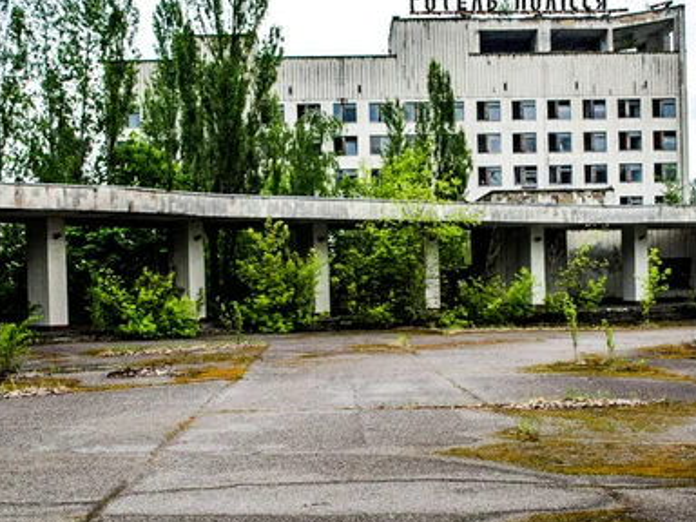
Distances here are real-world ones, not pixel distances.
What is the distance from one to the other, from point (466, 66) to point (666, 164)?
14.7m

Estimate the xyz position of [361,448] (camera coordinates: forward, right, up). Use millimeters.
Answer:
(7332, 110, -1517)

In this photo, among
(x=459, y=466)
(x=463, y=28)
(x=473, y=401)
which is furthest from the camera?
(x=463, y=28)

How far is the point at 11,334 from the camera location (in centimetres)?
1336

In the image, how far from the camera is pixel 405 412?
368 inches

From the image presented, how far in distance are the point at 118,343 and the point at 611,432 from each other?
1682cm

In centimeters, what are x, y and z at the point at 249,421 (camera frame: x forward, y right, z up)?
(898, -97, -158)

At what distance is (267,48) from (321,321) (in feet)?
33.0

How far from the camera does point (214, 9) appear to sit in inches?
1249

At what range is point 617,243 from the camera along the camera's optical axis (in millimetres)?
35690

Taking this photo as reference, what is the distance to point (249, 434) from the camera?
323 inches

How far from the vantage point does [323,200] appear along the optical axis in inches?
1119

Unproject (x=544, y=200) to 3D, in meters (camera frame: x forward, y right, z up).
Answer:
(41.03, 8.92, 2.75)

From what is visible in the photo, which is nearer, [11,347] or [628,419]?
[628,419]

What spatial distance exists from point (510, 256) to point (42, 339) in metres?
18.0

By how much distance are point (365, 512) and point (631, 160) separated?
57843mm

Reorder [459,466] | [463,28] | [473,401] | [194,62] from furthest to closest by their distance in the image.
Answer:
[463,28], [194,62], [473,401], [459,466]

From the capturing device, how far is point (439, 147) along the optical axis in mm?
42496

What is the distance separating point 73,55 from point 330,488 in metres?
29.7

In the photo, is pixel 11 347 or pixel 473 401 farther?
pixel 11 347

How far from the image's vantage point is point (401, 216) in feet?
92.5

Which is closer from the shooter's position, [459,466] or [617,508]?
[617,508]

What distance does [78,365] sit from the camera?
16.3 meters
